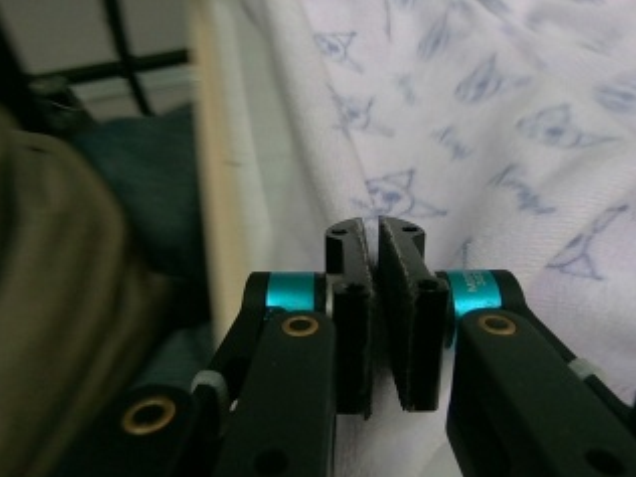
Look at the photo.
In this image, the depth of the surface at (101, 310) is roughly 25.4 centimeters.
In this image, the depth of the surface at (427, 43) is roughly 24.4 centimeters.
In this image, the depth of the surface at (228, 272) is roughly 18.4 centimeters.
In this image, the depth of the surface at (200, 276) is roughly 32.9 centimeters.
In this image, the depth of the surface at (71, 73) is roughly 127.6 centimeters.
